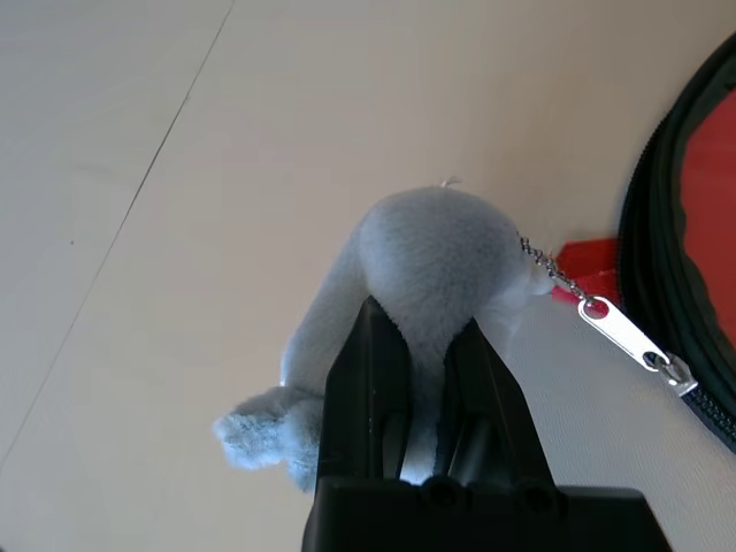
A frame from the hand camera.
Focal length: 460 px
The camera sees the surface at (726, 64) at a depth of 153 mm.
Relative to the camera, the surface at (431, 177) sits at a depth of 191 mm.
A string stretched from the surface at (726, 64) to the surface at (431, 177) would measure 106 mm.
